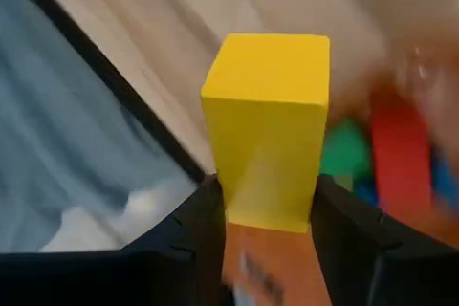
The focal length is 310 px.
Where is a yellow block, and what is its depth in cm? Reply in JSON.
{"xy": [266, 87], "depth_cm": 7.4}
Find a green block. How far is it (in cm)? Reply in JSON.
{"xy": [346, 161], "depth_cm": 20.7}
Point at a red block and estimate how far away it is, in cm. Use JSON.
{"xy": [402, 149], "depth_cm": 18.5}
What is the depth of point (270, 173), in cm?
8.9
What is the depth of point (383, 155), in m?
0.19
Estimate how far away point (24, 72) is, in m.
0.33
